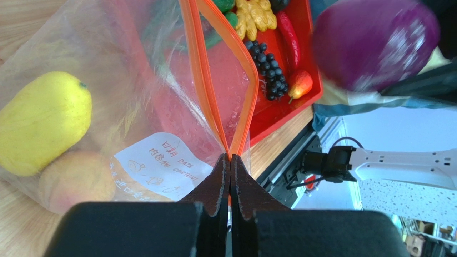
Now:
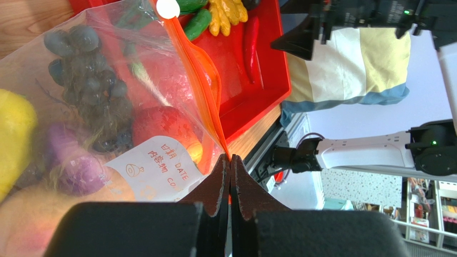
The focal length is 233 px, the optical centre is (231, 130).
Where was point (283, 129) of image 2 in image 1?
[316, 133]
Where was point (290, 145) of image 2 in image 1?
[323, 151]
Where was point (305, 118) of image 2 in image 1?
[341, 123]
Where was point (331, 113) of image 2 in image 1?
[370, 118]
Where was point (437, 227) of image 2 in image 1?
out of view
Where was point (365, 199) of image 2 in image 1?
[415, 215]
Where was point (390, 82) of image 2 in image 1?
hidden
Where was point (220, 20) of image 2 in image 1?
[246, 24]
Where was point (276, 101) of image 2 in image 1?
[306, 104]
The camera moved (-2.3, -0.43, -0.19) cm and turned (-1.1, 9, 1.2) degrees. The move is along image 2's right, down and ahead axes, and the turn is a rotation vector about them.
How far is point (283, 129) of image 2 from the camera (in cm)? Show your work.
Match in image 1: (316, 133)
Lens distortion: small
With the camera's turn undone = (316, 133) rotated by (1.1, -9, -1.2) degrees = (276, 127)
Parallax in x = 276 - 283 = -7 px, too small to triangulate
Estimated depth ≈ 74.9 cm
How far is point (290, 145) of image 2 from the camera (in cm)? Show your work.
Match in image 1: (323, 151)
Lens distortion: small
With the camera's turn undone = (323, 151) rotated by (1.1, -9, -1.2) degrees = (283, 144)
Parallax in x = 283 - 290 = -7 px, too small to triangulate
Estimated depth ≈ 79.4 cm
